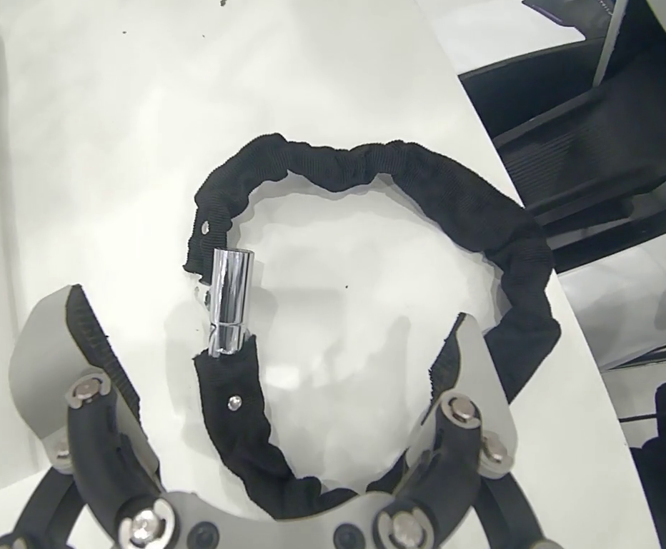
Taking depth into account, the point at column 569, row 375 and the point at column 216, row 188 are 21 cm apart.
In the comparison between the point at column 79, row 53 and the point at column 362, row 484, the closer to the camera is the point at column 362, row 484.
Between the point at column 79, row 53 and the point at column 434, row 482, the distance is 30 cm.
As far as I can tell, the point at column 136, row 103 is 20 cm from the camera.
Between the point at column 216, row 188 and the point at column 434, row 482, the one that comes first in depth is the point at column 434, row 482.
